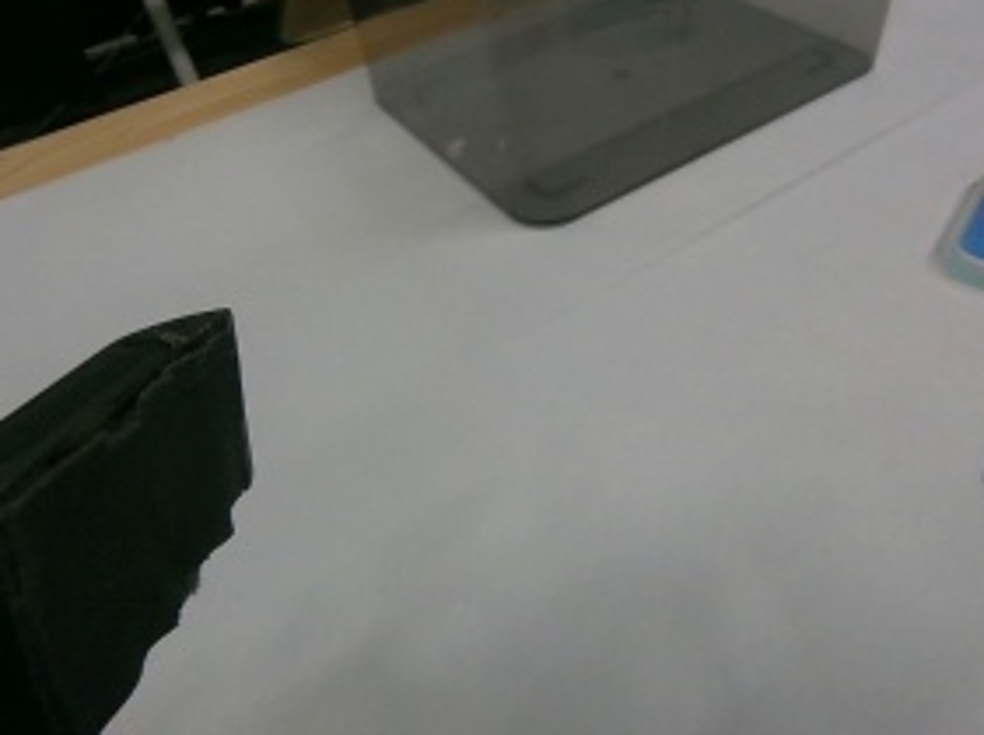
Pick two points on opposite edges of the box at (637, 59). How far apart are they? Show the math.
Real size ≈ 25.1 cm
Edge pixels: (369, 59), (873, 59)
Size in the image = 873 - 369 = 504 px
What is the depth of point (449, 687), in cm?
19.5
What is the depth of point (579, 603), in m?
0.21
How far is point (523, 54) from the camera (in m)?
0.27
